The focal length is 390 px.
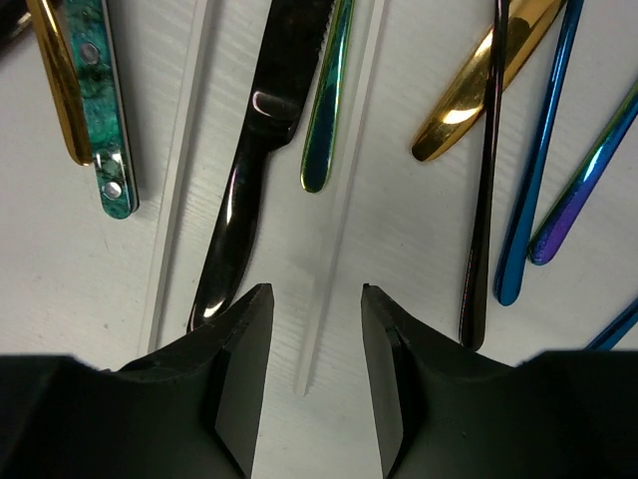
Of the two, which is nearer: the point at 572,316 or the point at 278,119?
the point at 278,119

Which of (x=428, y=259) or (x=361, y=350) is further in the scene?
(x=361, y=350)

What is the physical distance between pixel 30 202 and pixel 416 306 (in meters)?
0.170

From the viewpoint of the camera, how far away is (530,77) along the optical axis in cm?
13.4

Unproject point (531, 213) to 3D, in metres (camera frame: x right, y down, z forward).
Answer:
(0.084, -0.010, 0.151)

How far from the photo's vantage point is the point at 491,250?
16.1cm

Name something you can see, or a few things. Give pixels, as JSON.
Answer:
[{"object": "clear utensil", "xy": [345, 190]}]

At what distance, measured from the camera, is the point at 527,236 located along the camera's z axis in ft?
0.510

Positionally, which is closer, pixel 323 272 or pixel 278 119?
pixel 278 119

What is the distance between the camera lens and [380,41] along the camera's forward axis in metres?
0.132

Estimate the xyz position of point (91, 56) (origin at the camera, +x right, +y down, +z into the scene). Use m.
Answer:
(-0.072, -0.058, 0.125)

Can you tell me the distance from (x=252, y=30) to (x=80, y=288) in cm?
13.6

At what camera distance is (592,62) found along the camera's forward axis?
131 millimetres

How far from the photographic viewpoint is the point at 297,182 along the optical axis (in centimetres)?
15.3

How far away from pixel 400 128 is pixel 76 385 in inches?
5.16

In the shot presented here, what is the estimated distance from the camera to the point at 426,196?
15.3 centimetres

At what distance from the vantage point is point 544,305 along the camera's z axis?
17.0 centimetres

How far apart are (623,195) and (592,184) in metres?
0.015
